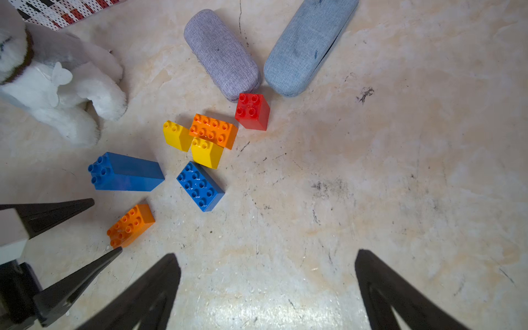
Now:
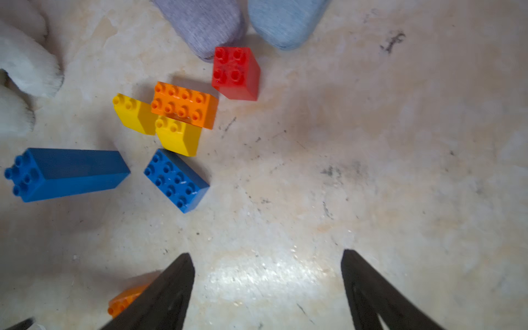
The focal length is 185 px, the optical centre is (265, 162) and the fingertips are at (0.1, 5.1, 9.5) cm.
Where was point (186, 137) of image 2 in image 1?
[212, 153]
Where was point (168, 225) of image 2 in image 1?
[187, 223]
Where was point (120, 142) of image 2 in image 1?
[160, 156]
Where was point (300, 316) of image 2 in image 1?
[291, 311]
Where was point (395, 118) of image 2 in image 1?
[368, 148]
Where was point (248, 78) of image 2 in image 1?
[260, 114]
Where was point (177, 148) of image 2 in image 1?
[204, 161]
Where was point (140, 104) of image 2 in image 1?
[182, 128]
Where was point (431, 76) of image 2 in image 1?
[394, 119]
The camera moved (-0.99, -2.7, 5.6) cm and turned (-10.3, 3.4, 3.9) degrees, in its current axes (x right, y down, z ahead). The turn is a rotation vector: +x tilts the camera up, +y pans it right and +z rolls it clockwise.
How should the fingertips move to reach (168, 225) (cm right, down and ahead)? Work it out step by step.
Match in image 1: (187, 223)
Lens distortion: small
Without the rotation = (187, 223) rotated by (10.3, -3.4, -3.9) degrees = (181, 194)
Parallax in y = 194 - 225 = -31 px
Pixels from centre = 194 - 162 = 32 px
Depth = (focal length * move down - pixels from centre * move ahead) / parallax = (185 * (-2.7) - 32 * 5.6) / (-31) = (-499.5 - 179.2) / (-31) = -678.7 / (-31) = 21.9 cm
Right of the camera ≈ -11.5 cm
Down from the camera ≈ 7.0 cm
From the fingertips = (right, down, depth) - fingertips = (-11.5, 7.0, 21.9) - (0.1, 5.1, 9.5) = (-11.6, 1.9, 12.4) cm
Is that point where the fingertips would close? no
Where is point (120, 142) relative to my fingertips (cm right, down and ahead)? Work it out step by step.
Match in image 1: (160, 156)
Lens distortion: small
Without the rotation = (160, 156) rotated by (10.3, -3.4, -3.9) degrees = (141, 129)
Parallax in x = 141 - 120 = 21 px
Pixels from centre = 141 - 265 = -124 px
Depth = (focal length * move right - pixels from centre * move ahead) / parallax = (185 * (-0.99) - (-124) * 5.6) / 21 = (-183.15 - (-694.4)) / 21 = 511.25 / 21 = 24.3 cm
Right of the camera ≈ -19.1 cm
Down from the camera ≈ -2.4 cm
From the fingertips = (right, down, depth) - fingertips = (-19.1, -2.4, 24.3) - (0.1, 5.1, 9.5) = (-19.2, -7.5, 14.8) cm
Is that point where the fingertips would close? no
